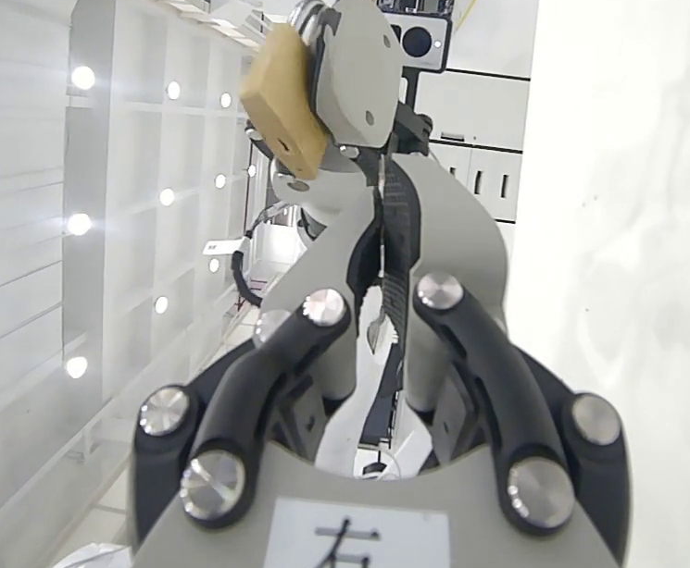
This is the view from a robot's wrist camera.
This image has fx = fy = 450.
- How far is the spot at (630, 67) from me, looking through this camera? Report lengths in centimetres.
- 31 centimetres.
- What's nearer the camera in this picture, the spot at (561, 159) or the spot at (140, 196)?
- The spot at (561, 159).
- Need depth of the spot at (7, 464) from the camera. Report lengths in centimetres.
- 436 centimetres.
